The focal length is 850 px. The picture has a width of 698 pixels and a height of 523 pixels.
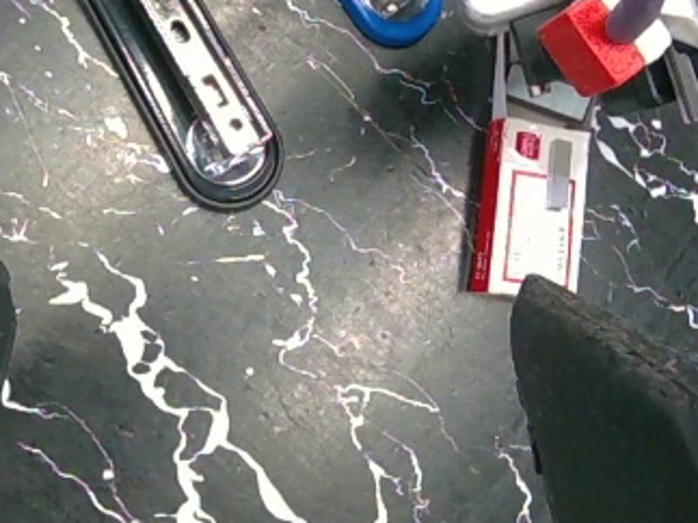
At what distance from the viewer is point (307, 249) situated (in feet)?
1.051

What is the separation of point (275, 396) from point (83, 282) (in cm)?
8.2

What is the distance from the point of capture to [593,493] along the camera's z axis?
117 mm

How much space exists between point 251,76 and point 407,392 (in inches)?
5.25

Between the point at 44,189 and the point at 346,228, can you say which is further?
the point at 346,228

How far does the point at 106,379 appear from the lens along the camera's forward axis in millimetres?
298

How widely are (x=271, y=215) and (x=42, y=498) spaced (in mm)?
128

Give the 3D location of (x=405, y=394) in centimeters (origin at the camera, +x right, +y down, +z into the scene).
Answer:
(2.1, 5.0, 33.1)

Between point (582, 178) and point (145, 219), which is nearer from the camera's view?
point (145, 219)

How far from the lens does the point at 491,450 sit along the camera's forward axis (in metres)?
0.340

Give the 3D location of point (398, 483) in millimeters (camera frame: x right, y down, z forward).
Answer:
(18, 83, 329)

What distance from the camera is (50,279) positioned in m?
0.293

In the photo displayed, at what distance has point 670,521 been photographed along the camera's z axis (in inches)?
3.76

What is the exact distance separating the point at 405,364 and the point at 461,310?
31 mm

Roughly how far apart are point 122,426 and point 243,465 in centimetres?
4.6

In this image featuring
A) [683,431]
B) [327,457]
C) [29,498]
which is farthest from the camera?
[327,457]

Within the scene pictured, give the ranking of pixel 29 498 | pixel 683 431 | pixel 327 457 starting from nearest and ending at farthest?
pixel 683 431 < pixel 29 498 < pixel 327 457

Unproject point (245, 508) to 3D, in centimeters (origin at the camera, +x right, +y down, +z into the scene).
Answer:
(-3.8, 8.9, 31.2)

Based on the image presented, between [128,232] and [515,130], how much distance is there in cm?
15.1

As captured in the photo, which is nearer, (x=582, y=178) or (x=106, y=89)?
(x=106, y=89)

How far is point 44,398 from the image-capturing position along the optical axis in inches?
11.49

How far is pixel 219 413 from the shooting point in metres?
0.310

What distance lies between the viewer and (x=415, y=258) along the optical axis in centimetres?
33.3
